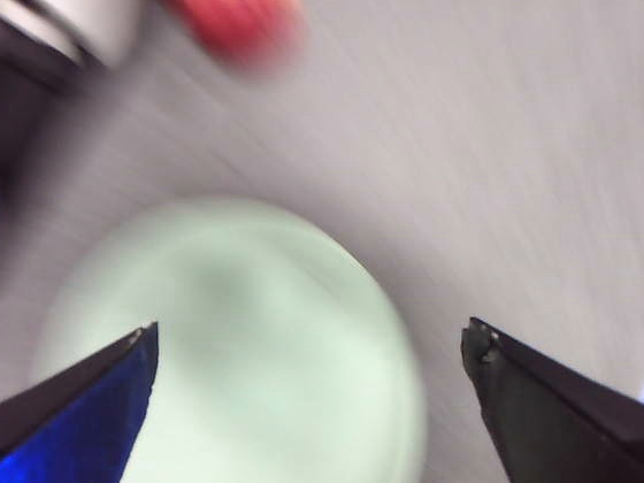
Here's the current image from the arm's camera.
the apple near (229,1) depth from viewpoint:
12 in.
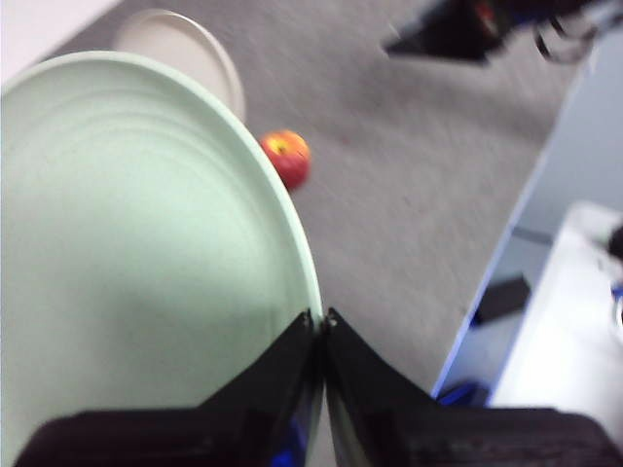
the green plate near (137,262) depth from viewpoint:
6 in.
